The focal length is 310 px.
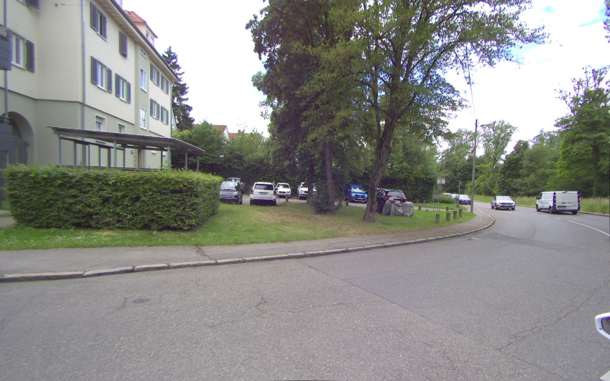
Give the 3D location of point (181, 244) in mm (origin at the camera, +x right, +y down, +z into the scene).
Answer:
(-3160, 1245, 7834)

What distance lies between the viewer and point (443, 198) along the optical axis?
125ft

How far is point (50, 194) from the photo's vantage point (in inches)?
338

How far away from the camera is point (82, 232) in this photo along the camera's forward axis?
811 cm

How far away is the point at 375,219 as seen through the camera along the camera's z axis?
1577 cm

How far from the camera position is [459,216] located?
784 inches

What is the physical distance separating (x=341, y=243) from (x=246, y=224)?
3.76 metres

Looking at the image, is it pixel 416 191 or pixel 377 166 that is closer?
pixel 377 166

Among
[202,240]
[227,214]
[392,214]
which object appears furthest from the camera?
[392,214]

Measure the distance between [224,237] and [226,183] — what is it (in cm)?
1370

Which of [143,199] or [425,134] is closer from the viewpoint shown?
[143,199]

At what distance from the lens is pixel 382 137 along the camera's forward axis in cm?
1535

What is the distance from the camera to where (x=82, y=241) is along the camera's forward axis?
23.6ft

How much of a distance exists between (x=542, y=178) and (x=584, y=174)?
5.41m

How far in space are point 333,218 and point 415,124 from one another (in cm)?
566

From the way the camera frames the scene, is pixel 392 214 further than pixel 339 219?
Yes

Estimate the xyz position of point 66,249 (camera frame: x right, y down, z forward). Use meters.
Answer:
(-5.14, 1.16, 6.68)

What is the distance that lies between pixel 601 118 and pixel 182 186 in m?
47.4

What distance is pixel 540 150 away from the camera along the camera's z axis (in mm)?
51082

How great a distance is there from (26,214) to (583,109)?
50276mm

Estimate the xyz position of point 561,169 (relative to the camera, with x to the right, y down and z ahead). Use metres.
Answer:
(31.59, -2.83, 38.86)

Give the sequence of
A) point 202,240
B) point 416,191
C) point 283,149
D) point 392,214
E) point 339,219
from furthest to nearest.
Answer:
point 416,191
point 283,149
point 392,214
point 339,219
point 202,240

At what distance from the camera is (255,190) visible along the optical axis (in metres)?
20.2
